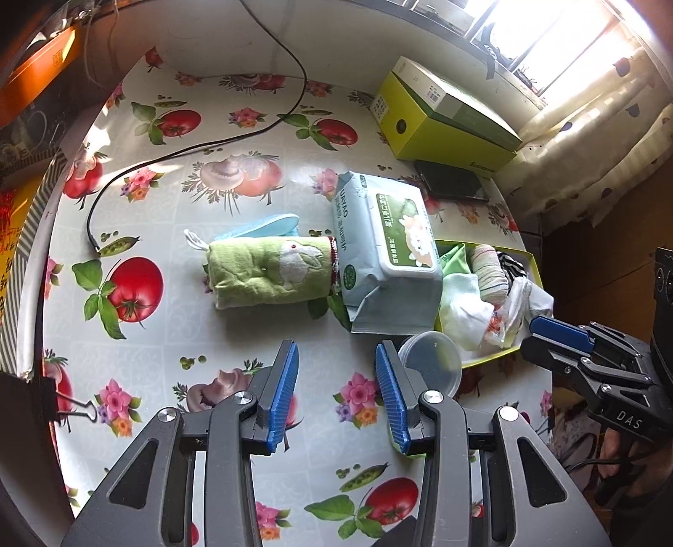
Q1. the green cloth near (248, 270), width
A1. 0.057 m

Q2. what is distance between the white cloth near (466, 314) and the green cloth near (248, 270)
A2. 0.219 m

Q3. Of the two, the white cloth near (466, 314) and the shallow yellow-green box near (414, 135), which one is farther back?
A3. the shallow yellow-green box

